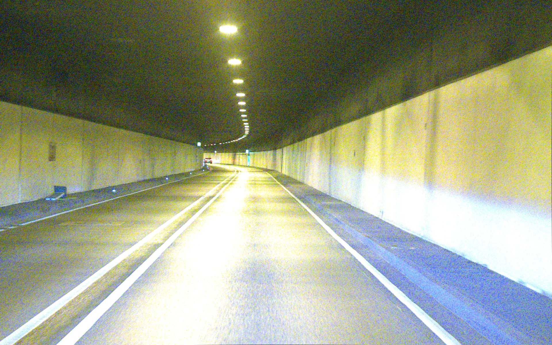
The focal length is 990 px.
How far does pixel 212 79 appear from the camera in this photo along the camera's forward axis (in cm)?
4078

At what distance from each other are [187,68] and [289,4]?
51.7 feet

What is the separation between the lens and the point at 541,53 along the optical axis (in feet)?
36.3

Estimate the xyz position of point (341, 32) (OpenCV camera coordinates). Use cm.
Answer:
(172, -347, 2527)

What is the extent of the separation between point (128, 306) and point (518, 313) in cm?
407

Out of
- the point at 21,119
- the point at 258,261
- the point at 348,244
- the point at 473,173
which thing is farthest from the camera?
the point at 21,119

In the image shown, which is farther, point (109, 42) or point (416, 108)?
point (109, 42)

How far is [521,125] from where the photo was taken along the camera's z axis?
11.7 metres

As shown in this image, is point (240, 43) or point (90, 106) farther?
point (90, 106)

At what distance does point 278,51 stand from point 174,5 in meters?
8.96

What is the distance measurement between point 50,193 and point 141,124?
2214 centimetres

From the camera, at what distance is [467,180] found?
48.0 feet

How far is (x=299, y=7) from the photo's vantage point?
21069mm

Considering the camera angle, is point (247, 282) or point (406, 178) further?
point (406, 178)

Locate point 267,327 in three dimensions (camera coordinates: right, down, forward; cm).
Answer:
(-7, 147, 923)

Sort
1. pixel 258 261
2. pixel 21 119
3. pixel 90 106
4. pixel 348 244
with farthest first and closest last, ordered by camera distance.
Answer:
pixel 90 106 → pixel 21 119 → pixel 348 244 → pixel 258 261

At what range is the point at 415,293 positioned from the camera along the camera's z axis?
1189cm

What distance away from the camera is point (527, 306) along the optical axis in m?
10.1

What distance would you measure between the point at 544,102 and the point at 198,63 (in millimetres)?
24053

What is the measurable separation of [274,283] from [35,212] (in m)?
13.8

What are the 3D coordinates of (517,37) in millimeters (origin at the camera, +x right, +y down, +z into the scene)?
(2985, -1609, 12108)

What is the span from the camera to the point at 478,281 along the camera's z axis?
1213 centimetres

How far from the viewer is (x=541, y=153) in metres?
10.9
